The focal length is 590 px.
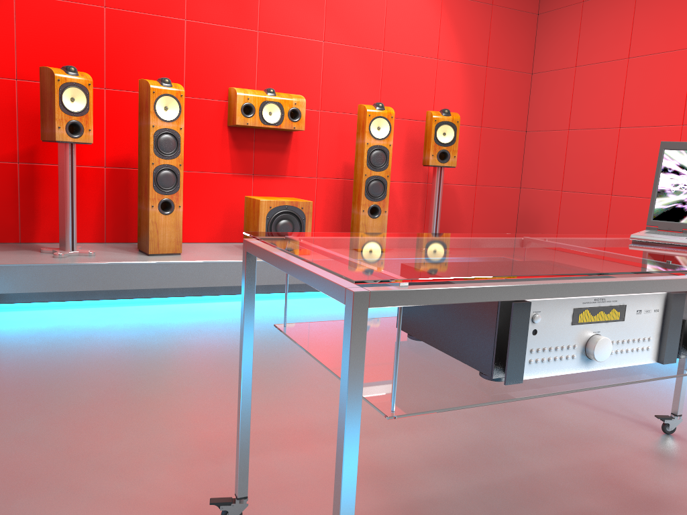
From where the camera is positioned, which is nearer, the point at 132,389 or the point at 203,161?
the point at 132,389

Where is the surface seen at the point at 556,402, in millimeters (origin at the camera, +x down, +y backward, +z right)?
(556, -2276, 815)

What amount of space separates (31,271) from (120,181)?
104 centimetres

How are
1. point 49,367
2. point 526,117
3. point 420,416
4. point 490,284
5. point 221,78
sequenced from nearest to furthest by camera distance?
point 490,284
point 420,416
point 49,367
point 221,78
point 526,117

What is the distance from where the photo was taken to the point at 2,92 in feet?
11.8

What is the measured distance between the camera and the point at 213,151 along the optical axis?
4.17 m

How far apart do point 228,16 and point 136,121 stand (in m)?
0.96

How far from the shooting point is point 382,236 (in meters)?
1.37

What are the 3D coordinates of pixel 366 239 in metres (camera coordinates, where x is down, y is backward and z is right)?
(-0.04, -1.28, 0.05)

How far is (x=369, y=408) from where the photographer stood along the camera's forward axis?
2115mm

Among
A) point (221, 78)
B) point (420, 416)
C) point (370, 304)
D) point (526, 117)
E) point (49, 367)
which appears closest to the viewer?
point (370, 304)

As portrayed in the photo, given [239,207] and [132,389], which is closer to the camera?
[132,389]

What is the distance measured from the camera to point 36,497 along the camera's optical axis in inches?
57.3

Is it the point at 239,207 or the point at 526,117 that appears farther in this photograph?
the point at 526,117

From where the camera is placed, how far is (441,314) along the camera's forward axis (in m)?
1.17

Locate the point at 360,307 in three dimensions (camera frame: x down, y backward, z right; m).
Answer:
(0.07, -0.82, 0.02)

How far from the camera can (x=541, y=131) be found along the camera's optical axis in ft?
16.9

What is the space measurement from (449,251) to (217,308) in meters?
2.44

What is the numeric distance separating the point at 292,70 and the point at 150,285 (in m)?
1.93

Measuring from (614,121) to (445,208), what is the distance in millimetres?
1444

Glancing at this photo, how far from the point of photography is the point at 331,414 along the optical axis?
205cm

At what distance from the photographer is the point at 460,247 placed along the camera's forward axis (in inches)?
49.2

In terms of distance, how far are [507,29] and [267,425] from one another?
14.2ft
